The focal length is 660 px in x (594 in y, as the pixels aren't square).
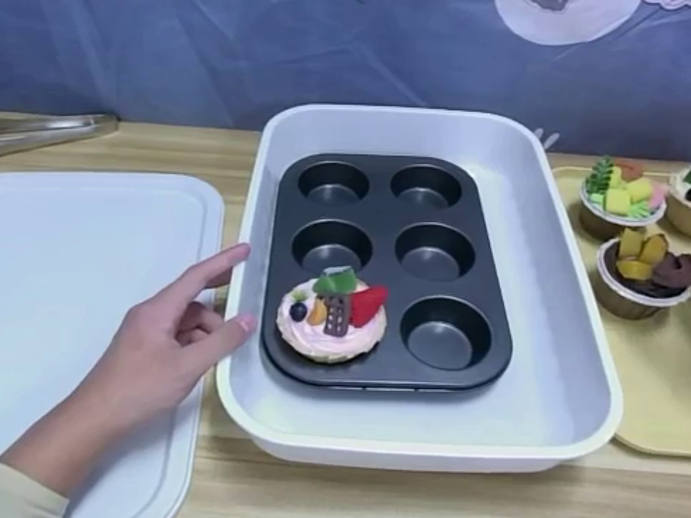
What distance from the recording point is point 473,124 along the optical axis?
1.974 ft

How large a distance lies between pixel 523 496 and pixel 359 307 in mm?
167

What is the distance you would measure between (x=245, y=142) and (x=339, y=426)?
345mm

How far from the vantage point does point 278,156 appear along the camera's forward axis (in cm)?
58.2

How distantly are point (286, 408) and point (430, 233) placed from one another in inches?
7.78

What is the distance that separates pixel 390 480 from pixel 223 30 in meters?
0.424

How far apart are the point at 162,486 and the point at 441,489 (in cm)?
17.5

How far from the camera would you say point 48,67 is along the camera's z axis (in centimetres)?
61.0

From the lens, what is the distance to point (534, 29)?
1.727 ft

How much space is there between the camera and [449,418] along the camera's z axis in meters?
0.459

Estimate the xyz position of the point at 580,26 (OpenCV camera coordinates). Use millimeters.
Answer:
(196, -215, 526)

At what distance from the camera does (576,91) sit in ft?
1.935

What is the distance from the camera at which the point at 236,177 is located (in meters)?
0.622

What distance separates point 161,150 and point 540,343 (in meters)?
0.401

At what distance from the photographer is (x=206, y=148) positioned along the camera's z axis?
647 millimetres

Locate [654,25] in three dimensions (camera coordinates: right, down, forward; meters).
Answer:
(0.259, -0.217, 0.528)

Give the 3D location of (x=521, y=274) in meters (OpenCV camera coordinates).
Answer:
(0.148, 0.013, 0.559)

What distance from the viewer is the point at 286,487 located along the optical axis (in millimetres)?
440
